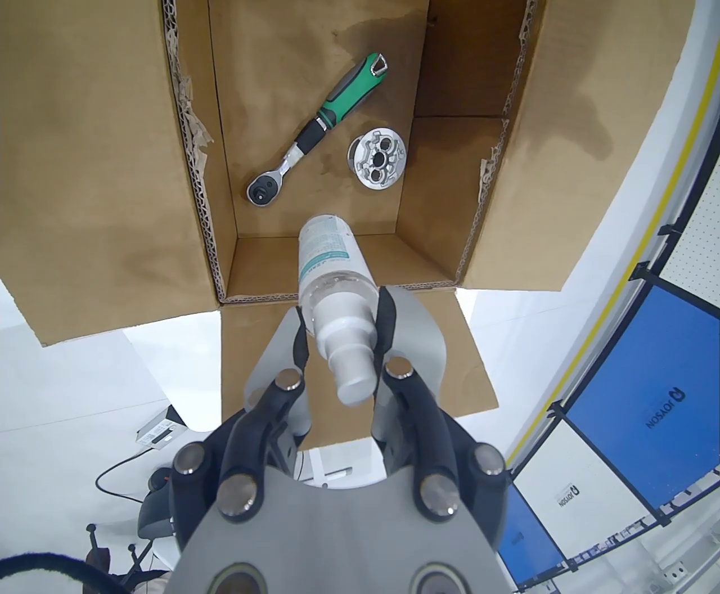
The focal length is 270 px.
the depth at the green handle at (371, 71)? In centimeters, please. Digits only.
26.4
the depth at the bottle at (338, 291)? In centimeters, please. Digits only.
11.6
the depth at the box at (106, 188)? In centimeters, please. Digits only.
14.6
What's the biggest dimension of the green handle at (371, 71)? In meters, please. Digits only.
0.091
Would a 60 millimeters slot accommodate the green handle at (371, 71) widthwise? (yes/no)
yes
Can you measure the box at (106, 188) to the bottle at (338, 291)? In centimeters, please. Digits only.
15.1
